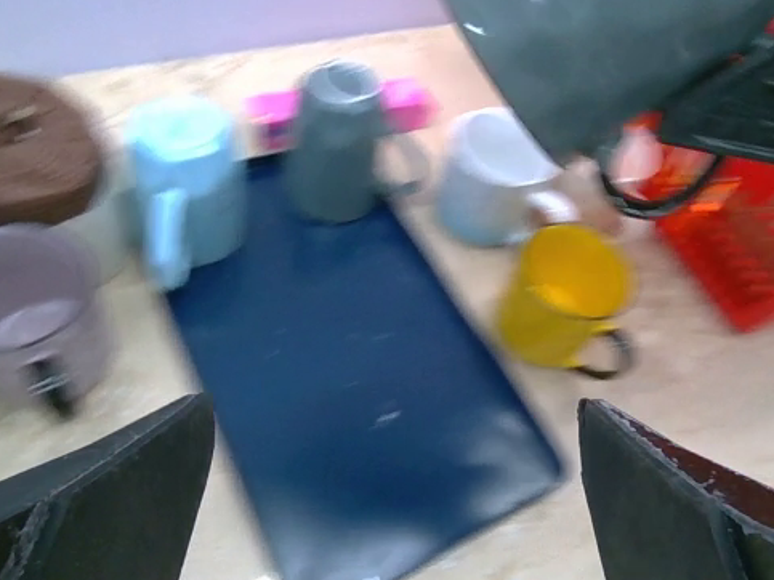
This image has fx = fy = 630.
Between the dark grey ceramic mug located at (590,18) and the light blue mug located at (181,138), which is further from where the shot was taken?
light blue mug
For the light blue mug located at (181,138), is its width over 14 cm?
nope
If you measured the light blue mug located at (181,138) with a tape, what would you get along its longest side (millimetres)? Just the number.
124
